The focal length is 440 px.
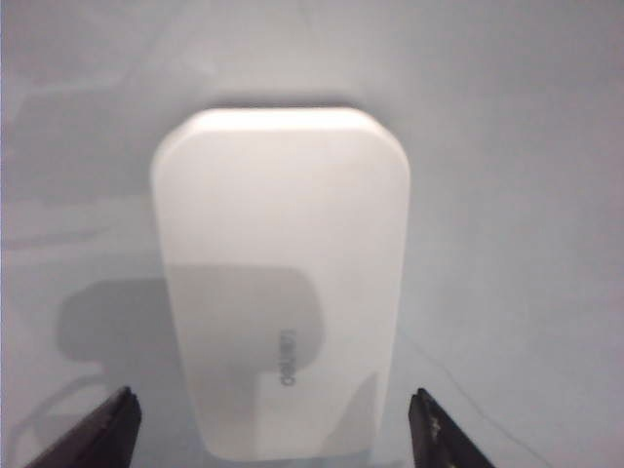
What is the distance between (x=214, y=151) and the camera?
0.364 feet

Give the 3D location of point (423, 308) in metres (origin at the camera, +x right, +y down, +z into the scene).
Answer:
(0.040, 0.028, 0.166)

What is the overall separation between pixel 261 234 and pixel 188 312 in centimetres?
3.6

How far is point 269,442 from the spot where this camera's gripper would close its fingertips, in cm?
9.0

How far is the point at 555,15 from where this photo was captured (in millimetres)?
122

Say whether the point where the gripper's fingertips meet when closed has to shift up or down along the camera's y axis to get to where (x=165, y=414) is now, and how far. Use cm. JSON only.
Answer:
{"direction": "down", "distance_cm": 3.5}

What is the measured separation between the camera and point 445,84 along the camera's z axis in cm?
12.8

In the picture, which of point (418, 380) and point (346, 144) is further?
point (418, 380)

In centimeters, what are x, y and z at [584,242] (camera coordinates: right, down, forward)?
(9.5, 0.3, 15.9)

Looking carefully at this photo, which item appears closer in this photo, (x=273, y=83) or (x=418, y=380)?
(x=273, y=83)

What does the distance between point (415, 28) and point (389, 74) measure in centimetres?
1.3

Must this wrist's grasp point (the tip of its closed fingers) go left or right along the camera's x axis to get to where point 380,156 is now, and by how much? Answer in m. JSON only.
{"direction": "right", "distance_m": 0.026}

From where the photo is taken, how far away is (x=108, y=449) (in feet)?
0.286

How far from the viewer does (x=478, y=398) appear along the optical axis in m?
0.194

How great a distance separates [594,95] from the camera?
0.441 ft

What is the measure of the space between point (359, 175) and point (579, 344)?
0.132 metres

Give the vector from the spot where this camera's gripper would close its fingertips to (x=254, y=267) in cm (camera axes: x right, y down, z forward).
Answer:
(-0.9, -2.7, 3.4)

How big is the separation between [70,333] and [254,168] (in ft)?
0.303

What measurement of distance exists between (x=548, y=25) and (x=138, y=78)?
112 millimetres

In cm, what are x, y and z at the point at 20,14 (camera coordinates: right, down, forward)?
(-7.1, -5.2, 10.6)

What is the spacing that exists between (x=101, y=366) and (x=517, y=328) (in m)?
0.157

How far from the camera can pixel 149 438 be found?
0.597ft

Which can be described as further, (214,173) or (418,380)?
(418,380)

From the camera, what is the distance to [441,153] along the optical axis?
138 millimetres

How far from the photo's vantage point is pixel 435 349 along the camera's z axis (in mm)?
177
